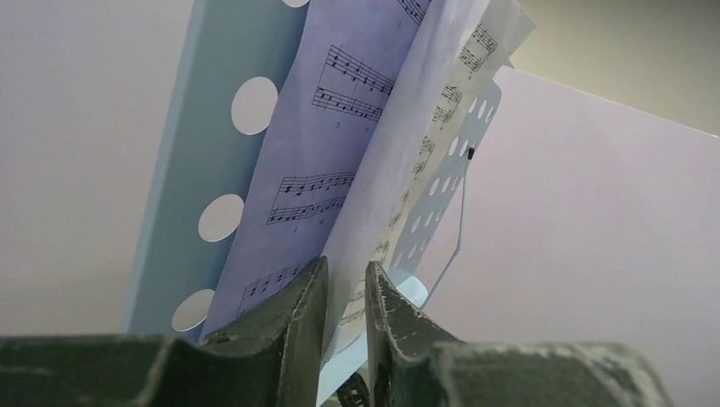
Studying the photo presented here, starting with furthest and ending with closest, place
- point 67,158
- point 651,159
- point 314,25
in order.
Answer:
point 651,159 > point 67,158 > point 314,25

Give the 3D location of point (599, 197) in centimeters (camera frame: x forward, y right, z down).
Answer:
(75.6, 48.9, -1.5)

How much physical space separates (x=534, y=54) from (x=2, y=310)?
1.170m

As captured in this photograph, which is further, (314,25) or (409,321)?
(314,25)

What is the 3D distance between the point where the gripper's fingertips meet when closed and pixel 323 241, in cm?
4.1

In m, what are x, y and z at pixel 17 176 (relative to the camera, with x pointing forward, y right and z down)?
(0.413, -0.396, -0.032)

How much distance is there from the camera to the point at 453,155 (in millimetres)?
362

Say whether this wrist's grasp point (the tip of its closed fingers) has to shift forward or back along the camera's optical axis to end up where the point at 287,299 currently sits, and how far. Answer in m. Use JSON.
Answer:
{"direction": "back", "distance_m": 0.052}

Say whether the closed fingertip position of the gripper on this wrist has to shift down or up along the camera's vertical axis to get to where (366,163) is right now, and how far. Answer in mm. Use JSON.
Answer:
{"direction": "up", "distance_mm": 43}

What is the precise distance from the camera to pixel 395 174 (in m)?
0.153

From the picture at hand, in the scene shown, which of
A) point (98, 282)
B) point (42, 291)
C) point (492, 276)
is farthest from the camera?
point (492, 276)

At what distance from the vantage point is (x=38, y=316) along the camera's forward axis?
50.5cm

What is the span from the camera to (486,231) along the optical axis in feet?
2.800

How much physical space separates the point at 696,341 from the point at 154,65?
1028mm

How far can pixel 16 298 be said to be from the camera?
47.2 cm

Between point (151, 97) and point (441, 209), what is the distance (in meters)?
0.415

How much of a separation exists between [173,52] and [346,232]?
0.463 meters

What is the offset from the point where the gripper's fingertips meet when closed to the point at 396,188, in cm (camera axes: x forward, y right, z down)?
(0.5, 2.0, -3.1)

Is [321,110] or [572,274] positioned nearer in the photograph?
[321,110]

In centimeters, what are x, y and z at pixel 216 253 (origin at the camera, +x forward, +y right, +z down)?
(13.7, -5.6, 1.8)

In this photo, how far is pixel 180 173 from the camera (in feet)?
0.363

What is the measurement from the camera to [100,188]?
19.49 inches

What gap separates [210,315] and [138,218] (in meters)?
0.504

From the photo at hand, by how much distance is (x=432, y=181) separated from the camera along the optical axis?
343mm

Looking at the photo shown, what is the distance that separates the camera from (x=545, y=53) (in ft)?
3.121

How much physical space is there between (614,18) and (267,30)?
42.16 inches

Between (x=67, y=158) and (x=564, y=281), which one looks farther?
(x=564, y=281)
